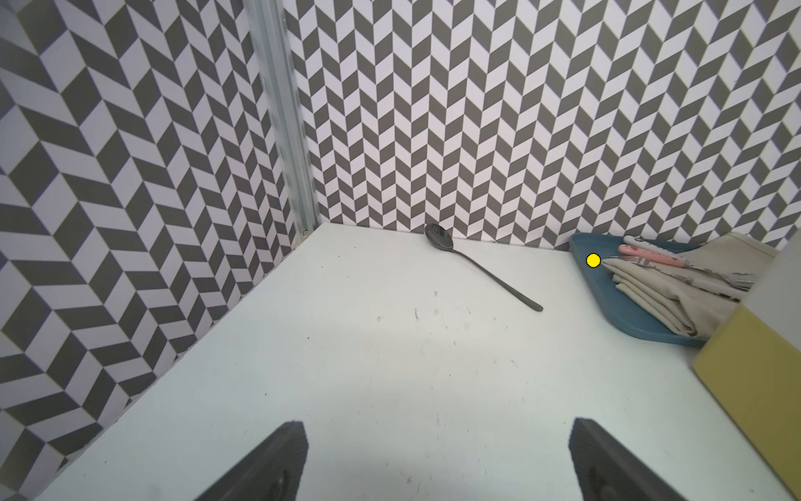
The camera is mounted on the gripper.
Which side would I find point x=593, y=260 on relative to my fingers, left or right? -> right
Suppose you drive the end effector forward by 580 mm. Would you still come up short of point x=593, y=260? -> no
